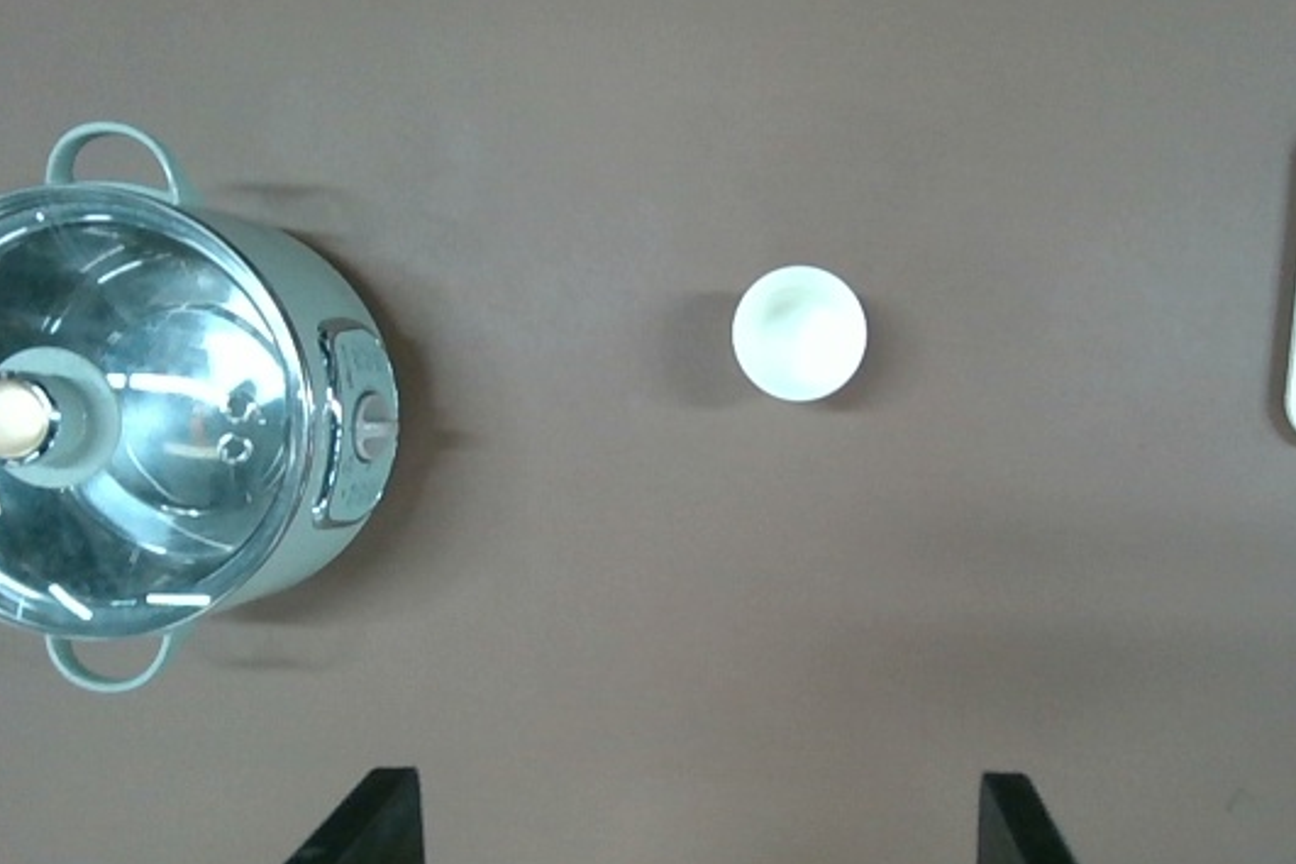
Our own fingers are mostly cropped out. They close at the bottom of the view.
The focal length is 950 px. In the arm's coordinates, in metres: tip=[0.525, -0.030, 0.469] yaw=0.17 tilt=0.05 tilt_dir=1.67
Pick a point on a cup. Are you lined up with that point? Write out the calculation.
Cup: at (796, 333)
Spot straight below the gripper: (744, 529)
Error right in the picture ~ 0.035 m
Error up in the picture ~ 0.124 m
Picture right, in the arm's axes = (cos(yaw), sin(yaw)) = (cos(0.17), sin(0.17)) = (0.986, 0.169)
Picture up, in the arm's axes = (-sin(yaw), cos(yaw)) = (-0.169, 0.986)
Move = error right * picture right + error up * picture up = 0.035 * (0.986, 0.169) + 0.124 * (-0.169, 0.986) = (0.014, 0.128) m
Goal = tip + move = (0.525, -0.030) + (0.014, 0.128) = (0.539, 0.098) m
Length of the move = sqrt(0.014**2 + 0.128**2) = 0.129 m
Lined up (within 0.02 m)? 0.129 >= 0.02, so no
